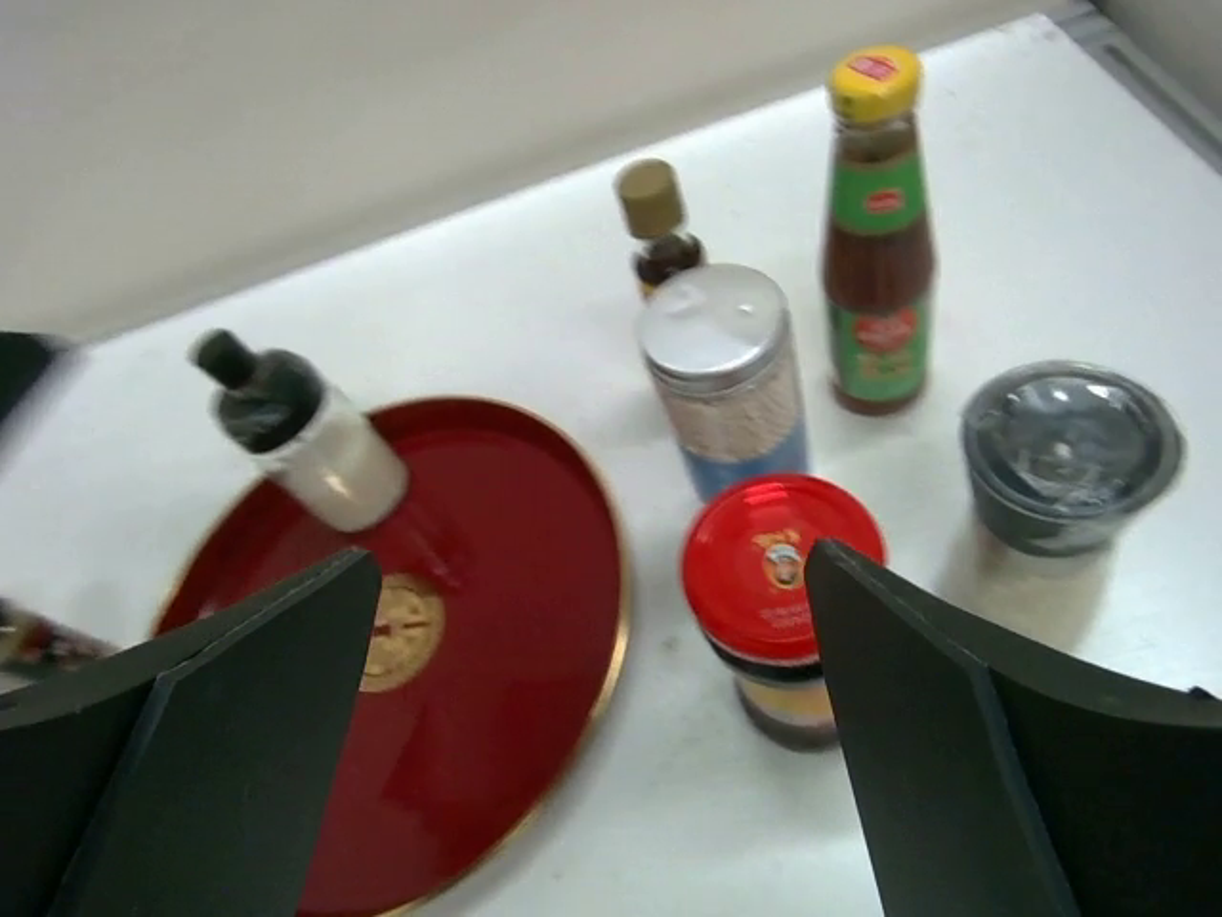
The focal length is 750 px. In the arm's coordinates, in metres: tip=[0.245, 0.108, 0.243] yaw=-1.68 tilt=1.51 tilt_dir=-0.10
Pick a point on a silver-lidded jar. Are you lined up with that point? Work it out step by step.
Silver-lidded jar: at (715, 333)
Going straight down, the gripper lands at: (768, 808)
Gap right in the image ~ 0.022 m, after correcting for the viewing angle (in raw pixels, the point is left of the landing spot)
Gap up in the image ~ 0.135 m
Image right, in the arm's axes = (cos(yaw), sin(yaw)) = (cos(-1.68), sin(-1.68)) = (-0.109, -0.994)
Image up, in the arm's axes = (-sin(yaw), cos(yaw)) = (0.994, -0.109)
Move = gap right * image right + gap up * image up = 0.022 * (-0.109, -0.994) + 0.135 * (0.994, -0.109) = (0.132, -0.037) m
New position = tip + move = (0.245, 0.108) + (0.132, -0.037) = (0.377, 0.071) m
Distance to move = sqrt(0.132**2 + (-0.037)**2) = 0.137 m
Lined up (within 0.02 m)? 0.137 >= 0.02, so no
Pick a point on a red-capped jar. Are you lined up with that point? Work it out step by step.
Red-capped jar: at (753, 535)
Going straight down, the gripper lands at: (768, 808)
Gap right in the image ~ 0.024 m
Gap up in the image ~ 0.056 m
Image right, in the arm's axes = (cos(yaw), sin(yaw)) = (cos(-1.68), sin(-1.68)) = (-0.109, -0.994)
Image up, in the arm's axes = (-sin(yaw), cos(yaw)) = (0.994, -0.109)
Move = gap right * image right + gap up * image up = 0.024 * (-0.109, -0.994) + 0.056 * (0.994, -0.109) = (0.053, -0.030) m
New position = tip + move = (0.245, 0.108) + (0.053, -0.030) = (0.298, 0.078) m
Distance to move = sqrt(0.053**2 + (-0.030)**2) = 0.061 m
Lined up (within 0.02 m)? 0.061 >= 0.02, so no
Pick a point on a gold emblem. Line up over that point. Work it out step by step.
Gold emblem: at (409, 625)
Going straight down, the gripper lands at: (768, 808)
Gap right in the image ~ -0.186 m
Gap up in the image ~ 0.109 m
Image right, in the arm's axes = (cos(yaw), sin(yaw)) = (cos(-1.68), sin(-1.68)) = (-0.109, -0.994)
Image up, in the arm's axes = (-sin(yaw), cos(yaw)) = (0.994, -0.109)
Move = gap right * image right + gap up * image up = -0.186 * (-0.109, -0.994) + 0.109 * (0.994, -0.109) = (0.129, 0.173) m
New position = tip + move = (0.245, 0.108) + (0.129, 0.173) = (0.374, 0.281) m
Distance to move = sqrt(0.129**2 + 0.173**2) = 0.216 m
Already lined up (within 0.02 m)? 0.216 >= 0.02, so no
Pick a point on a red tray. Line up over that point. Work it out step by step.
Red tray: at (499, 644)
Going straight down, the gripper lands at: (768, 808)
Gap right in the image ~ -0.130 m
Gap up in the image ~ 0.091 m
Image right, in the arm's axes = (cos(yaw), sin(yaw)) = (cos(-1.68), sin(-1.68)) = (-0.109, -0.994)
Image up, in the arm's axes = (-sin(yaw), cos(yaw)) = (0.994, -0.109)
Move = gap right * image right + gap up * image up = -0.130 * (-0.109, -0.994) + 0.091 * (0.994, -0.109) = (0.105, 0.119) m
New position = tip + move = (0.245, 0.108) + (0.105, 0.119) = (0.350, 0.227) m
Distance to move = sqrt(0.105**2 + 0.119**2) = 0.159 m
Already lined up (within 0.02 m)? 0.159 >= 0.02, so no
